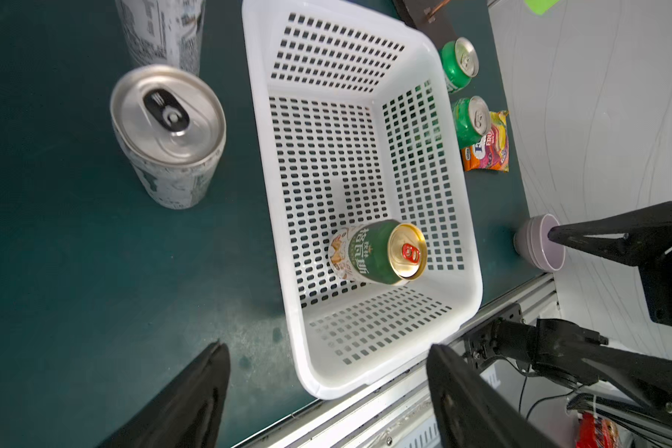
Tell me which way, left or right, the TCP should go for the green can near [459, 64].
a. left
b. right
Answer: b. right
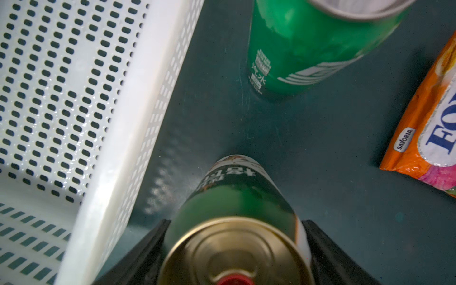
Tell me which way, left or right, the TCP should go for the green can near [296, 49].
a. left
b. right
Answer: b. right
